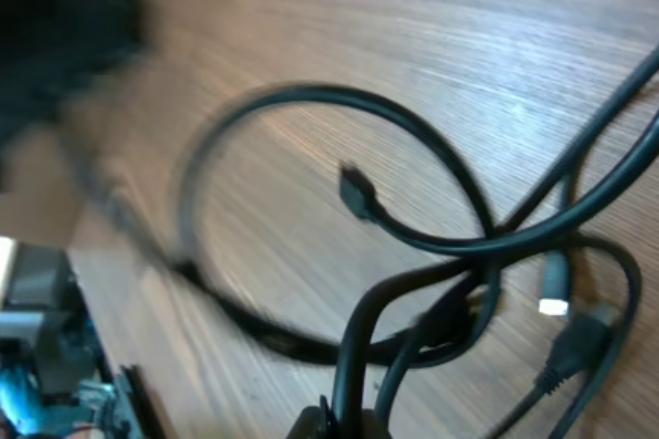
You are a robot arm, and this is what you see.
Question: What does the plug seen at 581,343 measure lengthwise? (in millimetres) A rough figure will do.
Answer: Looks like 54 mm.

